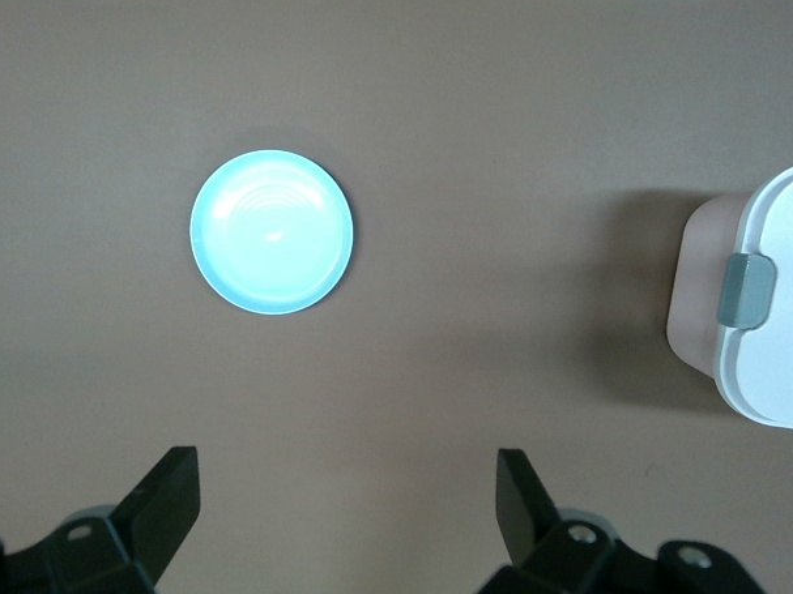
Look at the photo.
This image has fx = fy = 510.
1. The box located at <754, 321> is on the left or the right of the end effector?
Right, judging by the image.
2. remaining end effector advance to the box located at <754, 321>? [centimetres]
27.5 cm from the fingertips.
